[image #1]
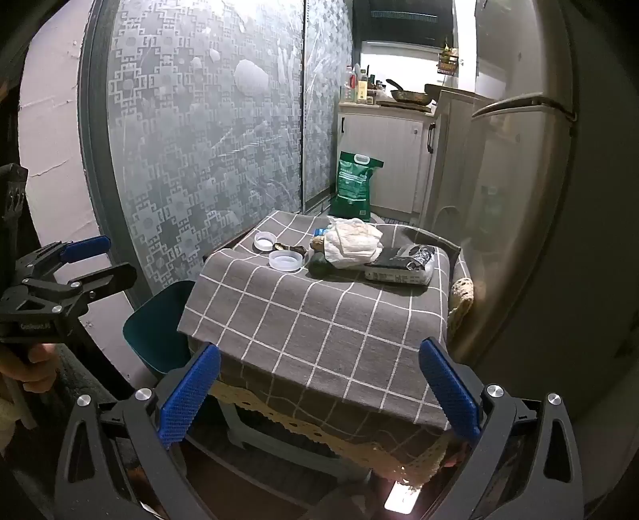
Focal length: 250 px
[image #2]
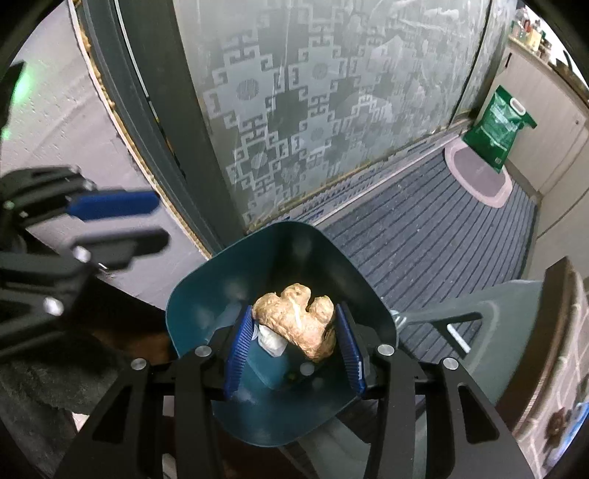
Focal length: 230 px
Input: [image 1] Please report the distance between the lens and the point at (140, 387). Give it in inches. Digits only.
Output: 19.0
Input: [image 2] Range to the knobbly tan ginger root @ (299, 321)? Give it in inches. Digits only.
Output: 4.4
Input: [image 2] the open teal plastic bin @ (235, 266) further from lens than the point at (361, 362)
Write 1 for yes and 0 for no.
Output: 1
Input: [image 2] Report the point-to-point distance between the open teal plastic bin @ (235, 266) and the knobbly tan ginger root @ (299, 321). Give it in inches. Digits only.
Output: 8.1
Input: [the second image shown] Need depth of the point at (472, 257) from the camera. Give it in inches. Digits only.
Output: 22.0
